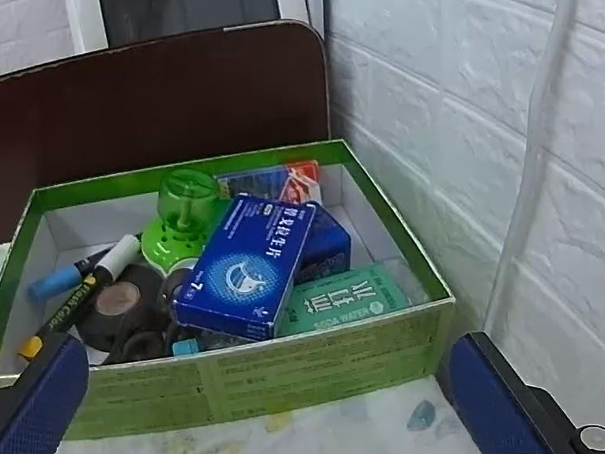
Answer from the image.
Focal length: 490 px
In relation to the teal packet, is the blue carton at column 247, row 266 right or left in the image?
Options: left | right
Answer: left
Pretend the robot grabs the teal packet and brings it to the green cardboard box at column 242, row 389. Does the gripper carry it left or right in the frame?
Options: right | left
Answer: left
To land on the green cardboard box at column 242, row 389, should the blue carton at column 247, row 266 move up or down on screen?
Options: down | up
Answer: down
